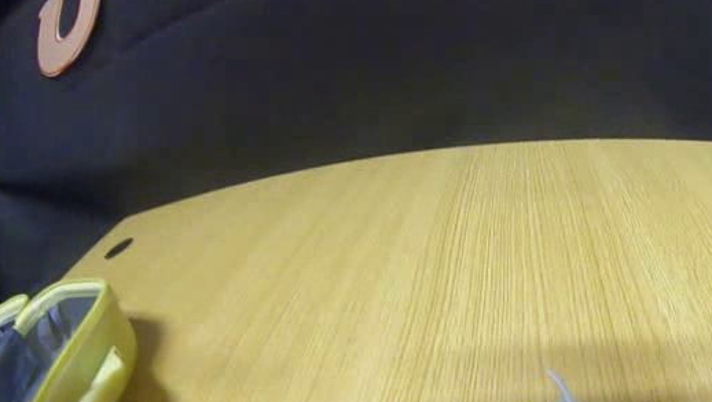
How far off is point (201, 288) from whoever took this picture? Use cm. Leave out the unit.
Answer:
41.6
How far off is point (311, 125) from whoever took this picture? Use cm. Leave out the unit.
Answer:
56.5
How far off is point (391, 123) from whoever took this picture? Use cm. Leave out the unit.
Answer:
53.8
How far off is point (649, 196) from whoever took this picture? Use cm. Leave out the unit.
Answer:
33.7
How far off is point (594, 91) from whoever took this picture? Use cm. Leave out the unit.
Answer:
44.0
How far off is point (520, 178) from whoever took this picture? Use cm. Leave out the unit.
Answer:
42.7
